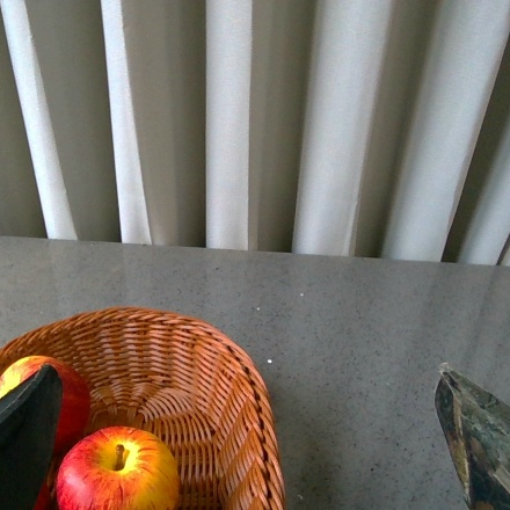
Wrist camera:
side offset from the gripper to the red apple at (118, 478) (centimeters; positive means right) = -6
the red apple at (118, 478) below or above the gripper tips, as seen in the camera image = below
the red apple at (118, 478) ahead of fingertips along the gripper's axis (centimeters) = 9
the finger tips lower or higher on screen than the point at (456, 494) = higher
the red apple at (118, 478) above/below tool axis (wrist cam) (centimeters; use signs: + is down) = 16
